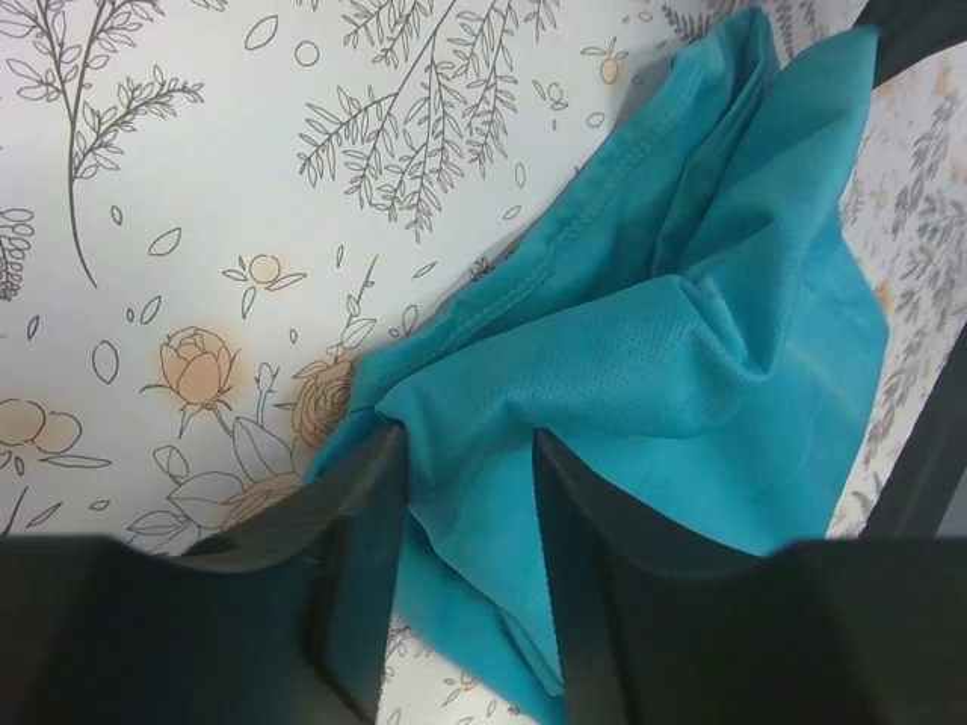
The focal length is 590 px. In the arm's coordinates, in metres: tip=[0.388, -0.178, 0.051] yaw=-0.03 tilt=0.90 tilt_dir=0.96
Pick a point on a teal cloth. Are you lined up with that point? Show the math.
Teal cloth: at (683, 320)
Going straight down, the gripper lands at: (457, 435)
Error right in the picture ~ 0.048 m
Error up in the picture ~ 0.029 m
Picture right, in the arm's axes = (cos(yaw), sin(yaw)) = (cos(-0.03), sin(-0.03)) = (1.000, -0.030)
Picture up, in the arm's axes = (-sin(yaw), cos(yaw)) = (0.030, 1.000)
Move = error right * picture right + error up * picture up = 0.048 * (1.000, -0.030) + 0.029 * (0.030, 1.000) = (0.049, 0.028) m
New position = tip + move = (0.388, -0.178) + (0.049, 0.028) = (0.437, -0.150) m
Length of the move = sqrt(0.049**2 + 0.028**2) = 0.056 m
Lined up (within 0.02 m)? 0.056 >= 0.02, so no
